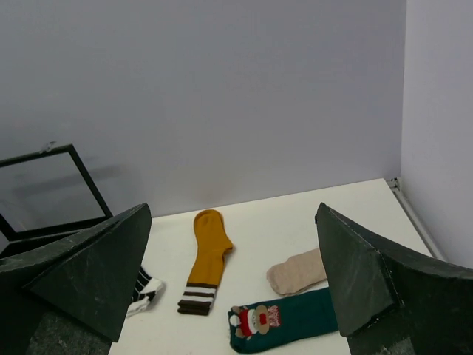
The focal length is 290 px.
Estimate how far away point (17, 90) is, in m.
0.705
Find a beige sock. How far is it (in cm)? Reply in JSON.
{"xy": [303, 270], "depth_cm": 60.4}
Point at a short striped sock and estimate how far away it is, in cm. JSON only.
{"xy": [197, 297], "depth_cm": 61.8}
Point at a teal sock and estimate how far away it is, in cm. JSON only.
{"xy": [261, 325], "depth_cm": 53.3}
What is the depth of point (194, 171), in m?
0.805
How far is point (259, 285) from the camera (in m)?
0.612
